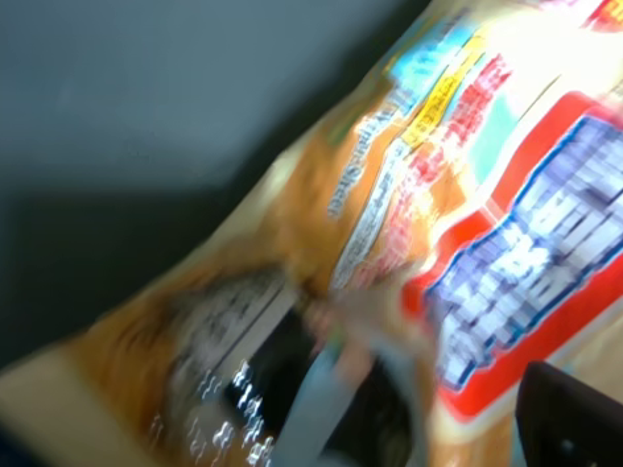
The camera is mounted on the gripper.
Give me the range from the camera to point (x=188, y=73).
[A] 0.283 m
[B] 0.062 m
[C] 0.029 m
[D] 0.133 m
D
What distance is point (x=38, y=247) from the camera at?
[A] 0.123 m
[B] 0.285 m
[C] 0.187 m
A
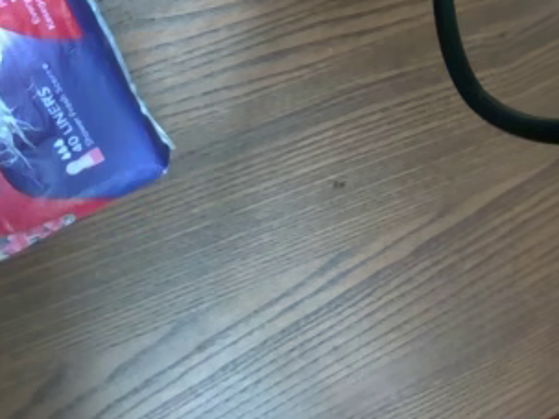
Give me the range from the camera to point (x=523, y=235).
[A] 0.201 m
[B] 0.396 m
B
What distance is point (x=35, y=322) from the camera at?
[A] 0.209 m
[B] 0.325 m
B
